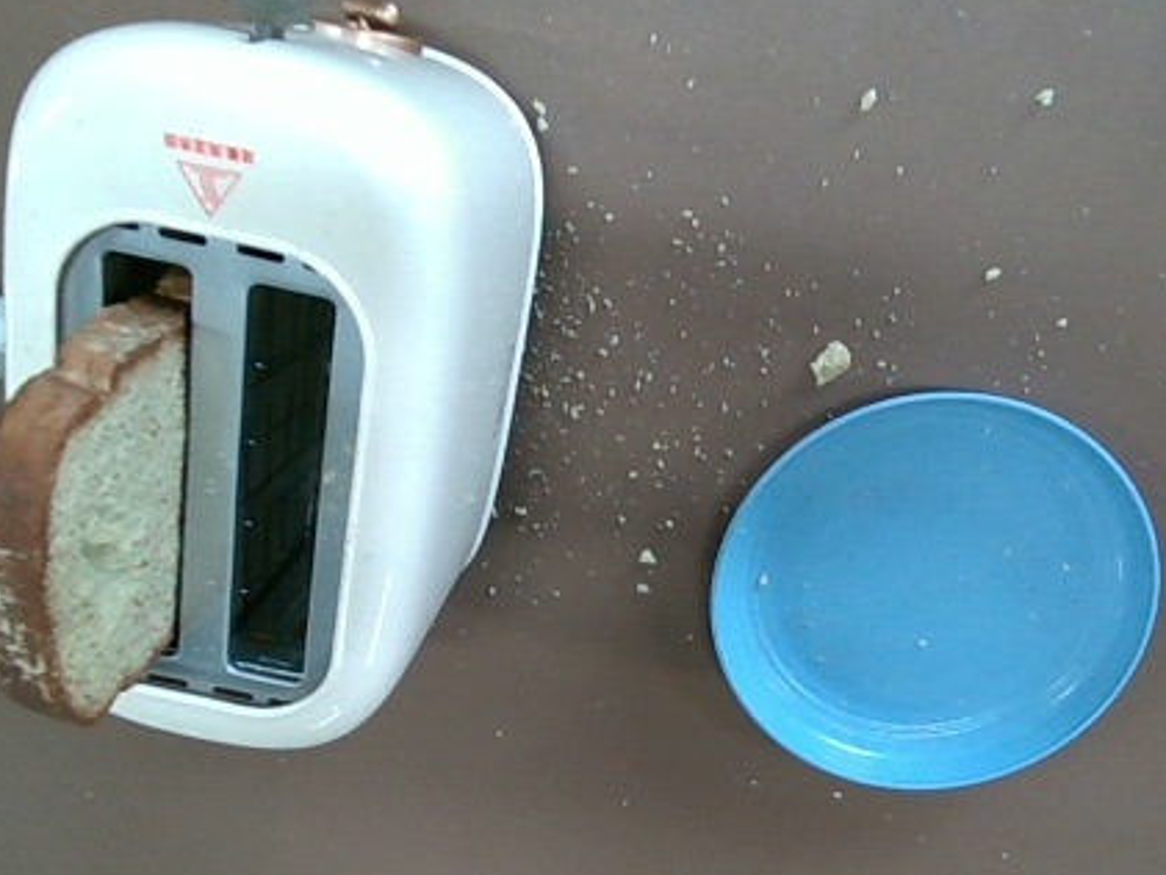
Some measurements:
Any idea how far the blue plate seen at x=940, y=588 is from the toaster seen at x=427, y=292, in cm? About 29.0 cm.
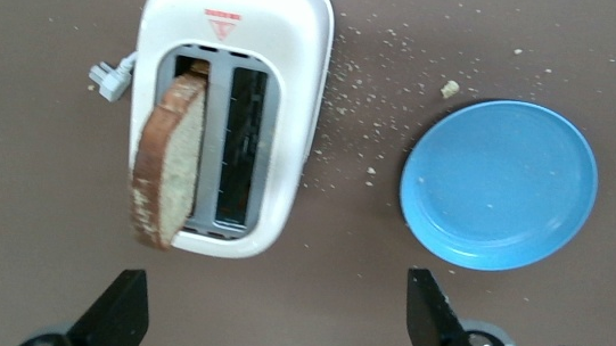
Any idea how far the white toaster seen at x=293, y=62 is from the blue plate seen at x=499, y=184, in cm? About 30.5 cm.
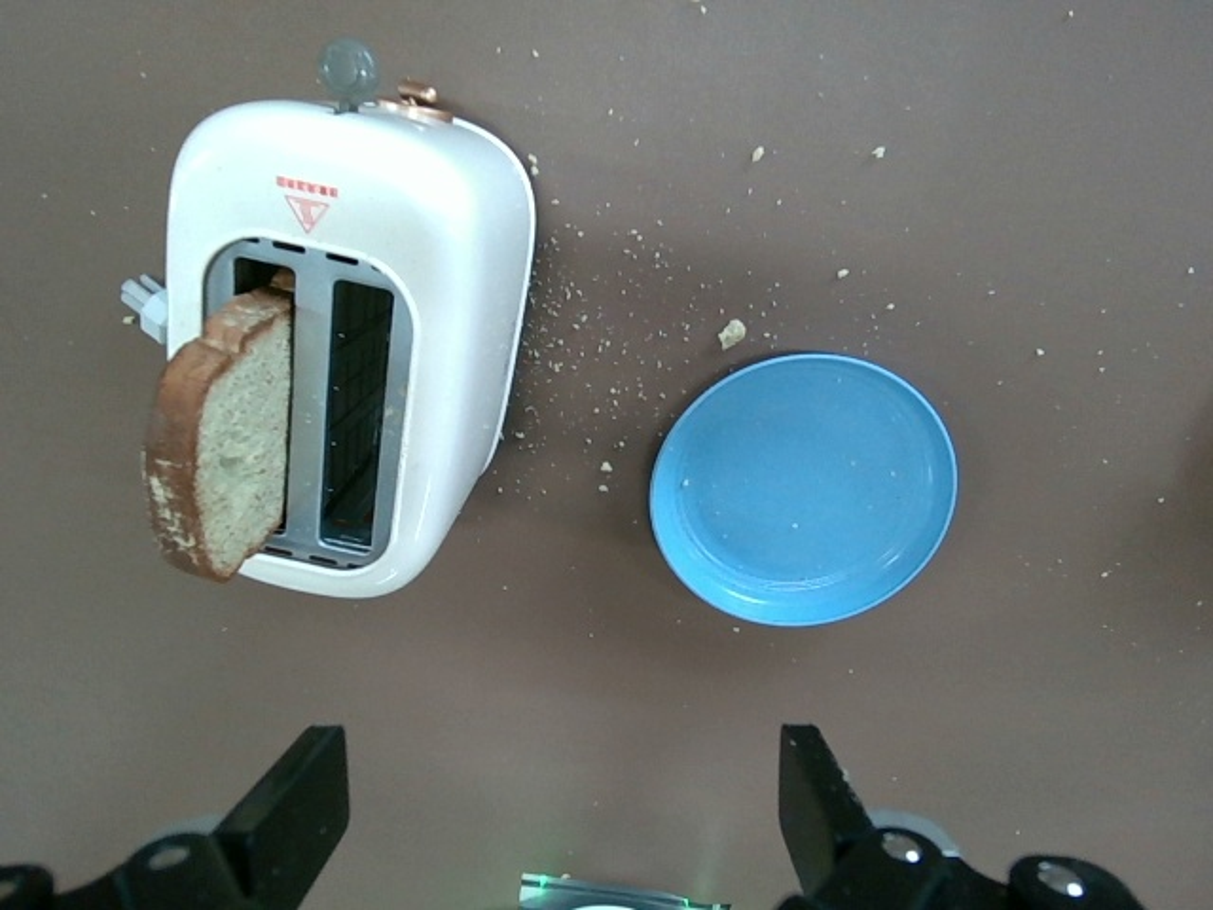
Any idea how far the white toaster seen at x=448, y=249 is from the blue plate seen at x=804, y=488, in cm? About 30.0 cm.
